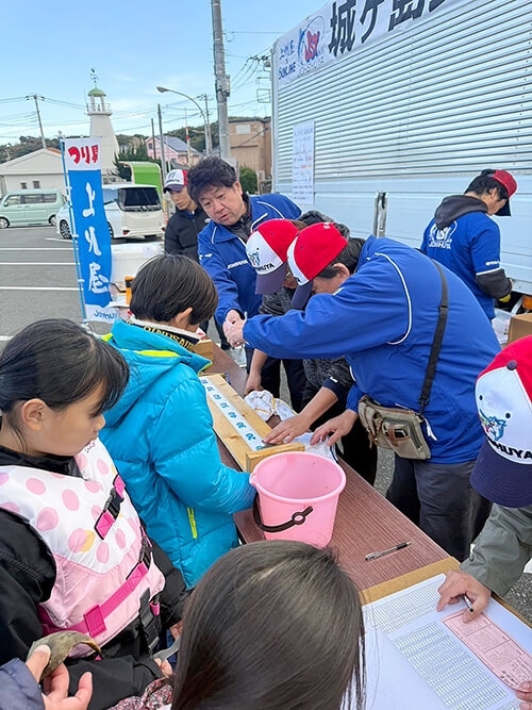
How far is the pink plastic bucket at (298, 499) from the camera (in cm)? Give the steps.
Opposite edges: (249, 481), (346, 481)
Physical size parallel to the image plane ≈ 28.2 cm
Apparent size = 346 − 249 = 97 px
Focal length ≈ 450 px
Distance from the camera = focal length × physical size / apparent size = 450 × 28.2 / 97 = 130.8 cm
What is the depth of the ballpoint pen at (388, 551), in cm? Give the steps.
Opposite edges: (365, 559), (410, 543)
Physical size parallel to the image plane ≈ 13.5 cm
Apparent size = √((410 − 365)² + (559 − 543)²) = 48 px
Distance from the camera = focal length × physical size / apparent size = 450 × 13.5 / 48 = 126.6 cm
